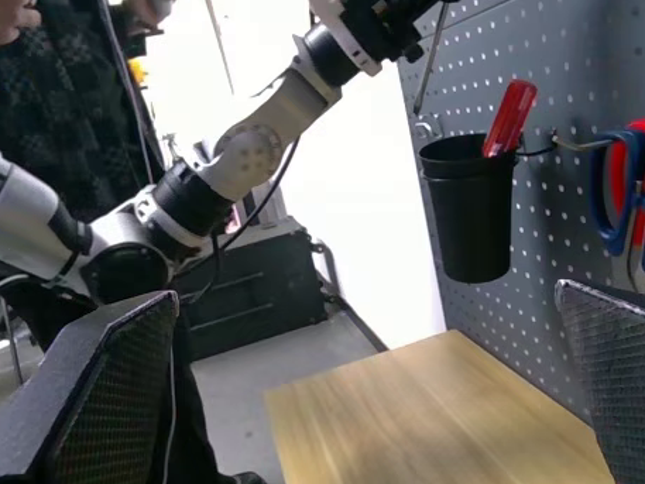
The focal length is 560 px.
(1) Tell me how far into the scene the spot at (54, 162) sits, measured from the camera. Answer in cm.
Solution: about 80.8 cm
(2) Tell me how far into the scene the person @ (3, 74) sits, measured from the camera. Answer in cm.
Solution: about 76.0 cm
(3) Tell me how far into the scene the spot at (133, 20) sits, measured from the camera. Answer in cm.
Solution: about 91.5 cm
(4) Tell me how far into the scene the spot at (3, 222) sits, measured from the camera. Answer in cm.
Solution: about 38.8 cm
